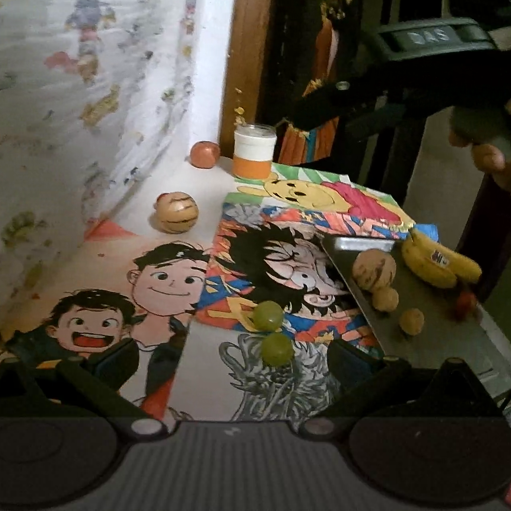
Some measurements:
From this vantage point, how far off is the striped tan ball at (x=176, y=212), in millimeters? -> 349 mm
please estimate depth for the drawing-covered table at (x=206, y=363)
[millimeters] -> 215 mm
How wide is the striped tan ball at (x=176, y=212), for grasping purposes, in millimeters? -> 56 mm
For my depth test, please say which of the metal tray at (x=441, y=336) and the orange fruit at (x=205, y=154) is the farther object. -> the orange fruit
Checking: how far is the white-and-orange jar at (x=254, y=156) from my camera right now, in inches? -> 21.9 in
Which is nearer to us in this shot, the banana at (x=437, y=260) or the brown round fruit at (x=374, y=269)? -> the brown round fruit
